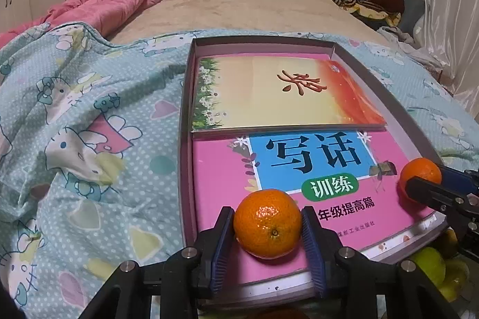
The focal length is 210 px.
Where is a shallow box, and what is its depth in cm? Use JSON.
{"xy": [187, 110], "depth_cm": 16.8}
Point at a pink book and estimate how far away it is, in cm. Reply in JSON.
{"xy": [223, 178], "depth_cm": 15.6}
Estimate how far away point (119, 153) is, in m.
0.15
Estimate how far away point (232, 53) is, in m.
0.27
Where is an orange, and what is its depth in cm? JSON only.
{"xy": [268, 227], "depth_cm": 9.8}
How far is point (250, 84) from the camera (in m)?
0.22
